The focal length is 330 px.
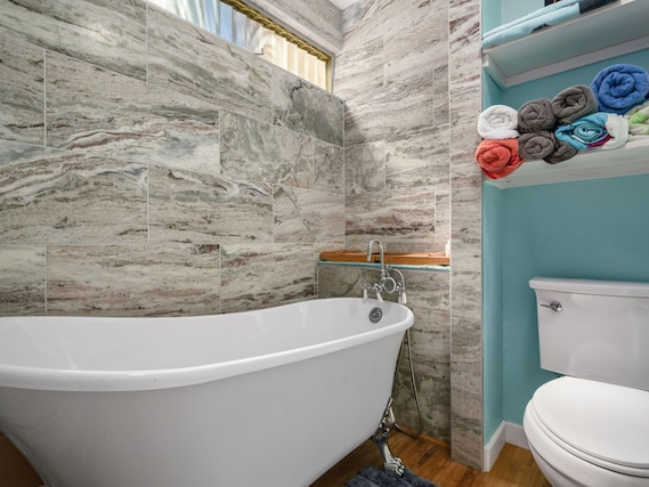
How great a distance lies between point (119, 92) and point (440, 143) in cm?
165

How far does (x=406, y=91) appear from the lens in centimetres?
211

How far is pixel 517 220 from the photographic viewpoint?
168 cm

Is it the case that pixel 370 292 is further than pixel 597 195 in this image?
Yes

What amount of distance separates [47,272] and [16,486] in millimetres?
730

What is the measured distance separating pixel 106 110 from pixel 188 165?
39cm

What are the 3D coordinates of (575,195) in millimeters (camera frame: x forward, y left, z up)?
(1508, -1161, 221)

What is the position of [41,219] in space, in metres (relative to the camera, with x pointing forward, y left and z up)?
(1.32, 1.09, 0.09)

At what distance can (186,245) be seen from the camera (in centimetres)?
168

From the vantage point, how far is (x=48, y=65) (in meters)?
1.32

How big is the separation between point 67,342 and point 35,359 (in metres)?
0.10

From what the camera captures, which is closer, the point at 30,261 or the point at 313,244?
the point at 30,261

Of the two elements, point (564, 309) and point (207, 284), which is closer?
point (564, 309)

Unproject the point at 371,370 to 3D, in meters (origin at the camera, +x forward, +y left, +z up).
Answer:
(1.26, -0.18, -0.48)

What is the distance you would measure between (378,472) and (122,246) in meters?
1.49

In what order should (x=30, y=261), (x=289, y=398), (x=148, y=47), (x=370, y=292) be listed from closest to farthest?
1. (x=289, y=398)
2. (x=30, y=261)
3. (x=148, y=47)
4. (x=370, y=292)

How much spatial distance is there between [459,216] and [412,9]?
4.83 feet

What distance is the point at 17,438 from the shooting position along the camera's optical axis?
0.82 metres

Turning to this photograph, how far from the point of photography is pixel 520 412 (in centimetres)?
168

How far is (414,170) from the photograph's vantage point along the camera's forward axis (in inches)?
81.9

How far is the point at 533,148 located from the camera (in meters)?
1.25

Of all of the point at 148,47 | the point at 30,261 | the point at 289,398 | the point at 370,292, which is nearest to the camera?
the point at 289,398

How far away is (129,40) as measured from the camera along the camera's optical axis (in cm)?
150
